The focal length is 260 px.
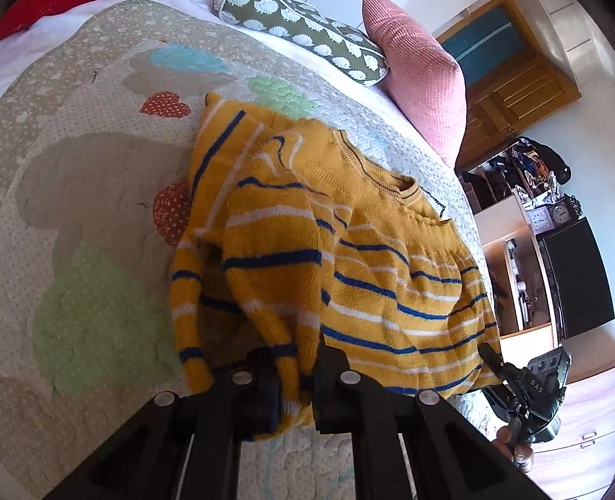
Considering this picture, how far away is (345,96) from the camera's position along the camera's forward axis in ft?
1.263

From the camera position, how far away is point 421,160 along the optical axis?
481 mm

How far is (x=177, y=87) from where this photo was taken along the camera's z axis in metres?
0.191

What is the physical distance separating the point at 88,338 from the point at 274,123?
0.738ft

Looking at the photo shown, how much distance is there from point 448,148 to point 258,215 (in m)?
0.661

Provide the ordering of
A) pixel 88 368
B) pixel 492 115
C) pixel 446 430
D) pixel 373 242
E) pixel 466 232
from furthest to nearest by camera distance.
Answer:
1. pixel 492 115
2. pixel 466 232
3. pixel 373 242
4. pixel 88 368
5. pixel 446 430

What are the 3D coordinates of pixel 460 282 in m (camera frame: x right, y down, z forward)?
(0.190, 0.038, 0.274)

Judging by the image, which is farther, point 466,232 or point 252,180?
point 466,232

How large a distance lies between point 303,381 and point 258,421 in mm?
30

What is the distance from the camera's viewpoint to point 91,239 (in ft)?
0.372

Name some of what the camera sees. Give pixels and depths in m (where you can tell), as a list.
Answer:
- wooden door (514, 86)
- quilted bed cover (91, 198): 0.119 m
- pink pillow (422, 73): 0.358 m
- small yellow sweater (373, 281): 0.190 m
- green patterned bolster (298, 28)

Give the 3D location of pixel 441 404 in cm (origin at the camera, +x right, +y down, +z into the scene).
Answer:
(4.3, 4.8, 6.2)

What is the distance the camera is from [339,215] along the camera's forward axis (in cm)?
20.6

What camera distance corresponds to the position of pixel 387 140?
40.3 cm

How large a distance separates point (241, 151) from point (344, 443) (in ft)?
0.769

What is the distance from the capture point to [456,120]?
0.458 m

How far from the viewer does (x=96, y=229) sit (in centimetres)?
11.7
